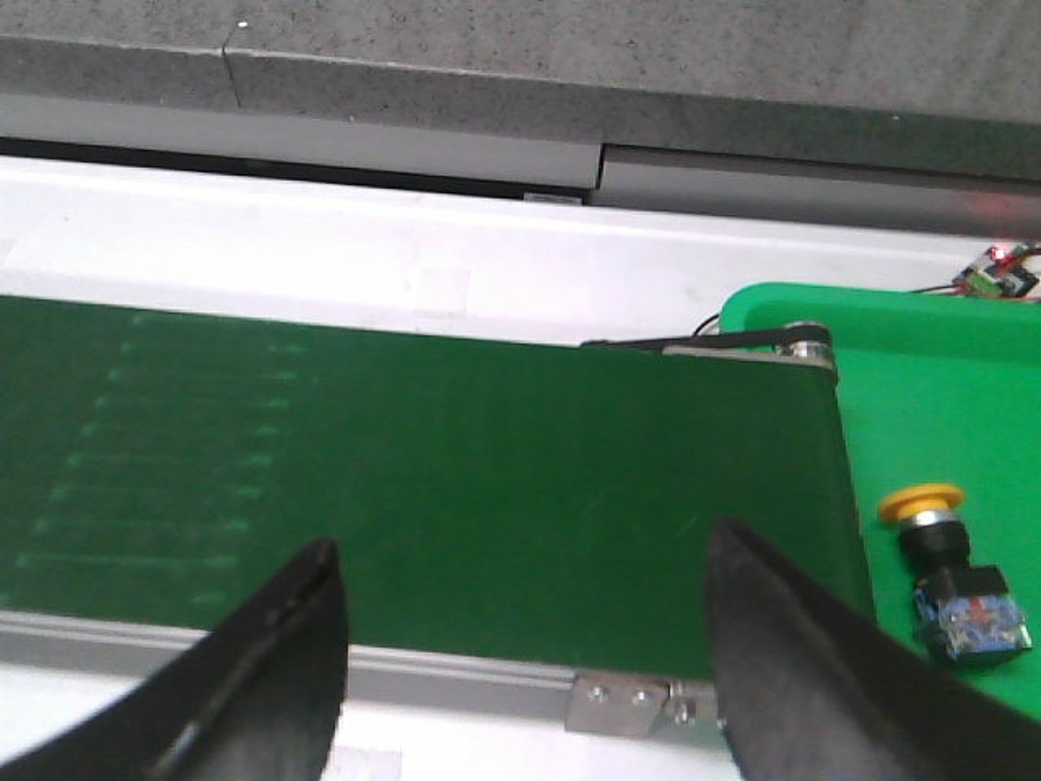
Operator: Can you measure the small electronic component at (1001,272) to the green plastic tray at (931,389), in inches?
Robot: 3.9 in.
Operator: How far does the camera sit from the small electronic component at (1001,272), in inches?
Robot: 18.9 in.
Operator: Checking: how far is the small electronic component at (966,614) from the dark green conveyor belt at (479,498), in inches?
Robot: 8.2 in.
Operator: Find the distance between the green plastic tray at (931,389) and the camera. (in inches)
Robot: 17.3 in.
